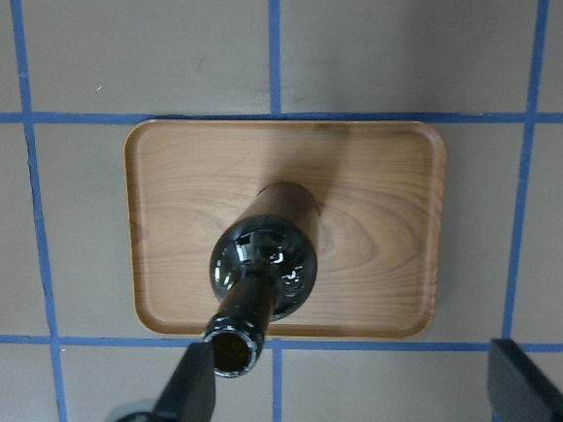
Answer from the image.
Operator: Are the gripper fingertips closer than 40 cm to the tray at (374, 175)? Format: JSON
Robot: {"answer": true}
